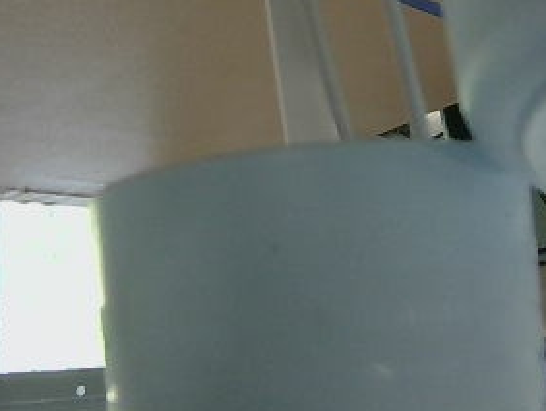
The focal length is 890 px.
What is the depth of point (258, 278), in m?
0.112
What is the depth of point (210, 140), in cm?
61.1
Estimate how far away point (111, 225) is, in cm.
12.9
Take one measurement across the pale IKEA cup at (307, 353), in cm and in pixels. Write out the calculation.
Actual span ≈ 6.2 cm
Edges: (109, 369), (541, 335)
Span in the image = √((541 − 109)² + (369 − 335)²) = 433 px
